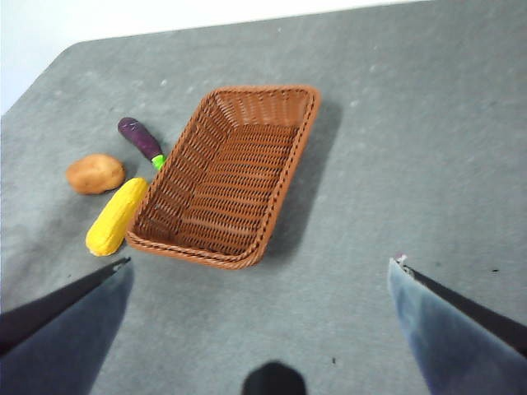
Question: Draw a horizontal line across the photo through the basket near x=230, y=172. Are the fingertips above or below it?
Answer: Below.

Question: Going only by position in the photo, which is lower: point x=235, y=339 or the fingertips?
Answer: Point x=235, y=339.

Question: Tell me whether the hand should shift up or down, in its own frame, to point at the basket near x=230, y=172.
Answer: Down.

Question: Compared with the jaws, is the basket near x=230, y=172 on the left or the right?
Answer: Left.

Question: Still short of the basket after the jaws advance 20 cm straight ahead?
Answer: Yes.

